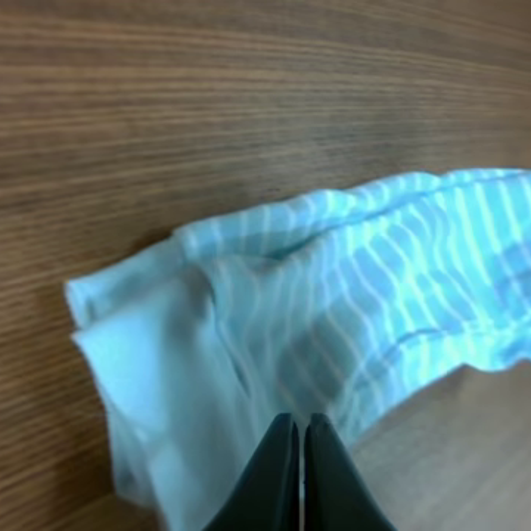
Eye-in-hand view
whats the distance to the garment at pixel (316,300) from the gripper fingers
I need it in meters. 0.073
